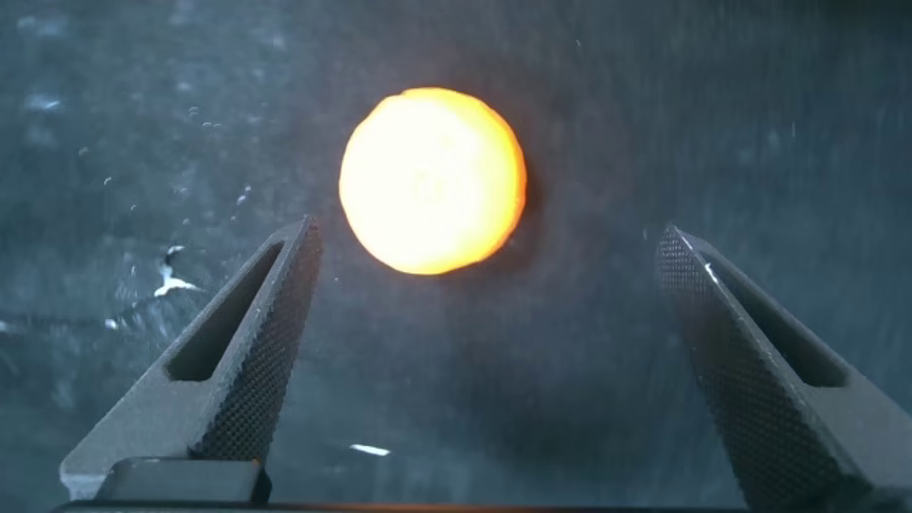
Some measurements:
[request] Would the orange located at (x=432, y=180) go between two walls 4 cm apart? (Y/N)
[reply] N
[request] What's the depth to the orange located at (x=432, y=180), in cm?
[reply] It's about 16.5 cm away.
